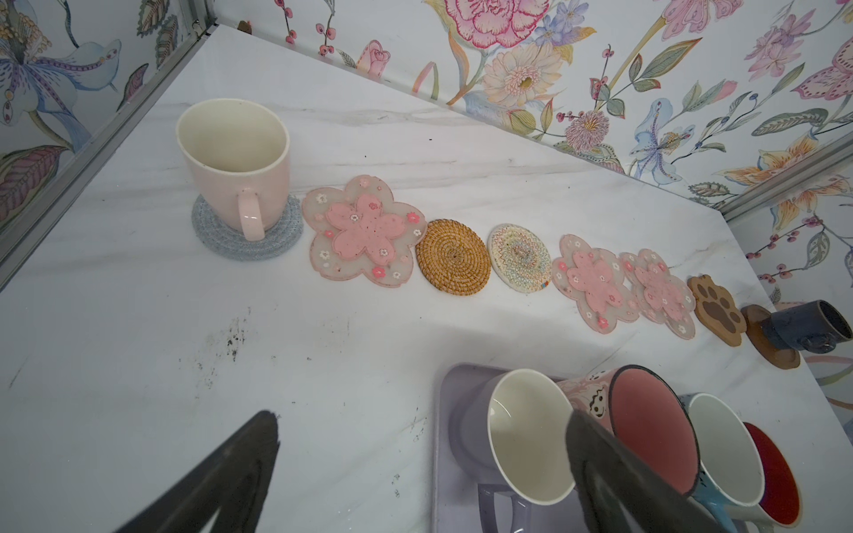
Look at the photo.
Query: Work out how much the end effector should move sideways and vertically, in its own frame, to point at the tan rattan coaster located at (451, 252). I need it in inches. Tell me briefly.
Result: Move 1.7 inches to the right and 3.3 inches down.
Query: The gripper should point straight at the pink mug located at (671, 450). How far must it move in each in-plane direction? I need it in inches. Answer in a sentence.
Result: Move the gripper 8.1 inches to the right and 6.0 inches down.
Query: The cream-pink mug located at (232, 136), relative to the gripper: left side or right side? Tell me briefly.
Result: Hmm, left.
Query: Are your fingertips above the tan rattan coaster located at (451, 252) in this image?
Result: No.
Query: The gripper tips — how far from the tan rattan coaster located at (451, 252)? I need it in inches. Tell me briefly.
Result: Around 12.3 inches to the tan rattan coaster located at (451, 252).
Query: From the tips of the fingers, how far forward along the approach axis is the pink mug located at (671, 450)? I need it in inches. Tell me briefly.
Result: Roughly 3.5 inches.
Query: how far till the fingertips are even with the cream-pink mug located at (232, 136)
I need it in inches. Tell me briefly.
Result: Estimated 9.3 inches.
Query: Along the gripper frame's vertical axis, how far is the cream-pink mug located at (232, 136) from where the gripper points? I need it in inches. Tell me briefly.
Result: You need 2.3 inches up.
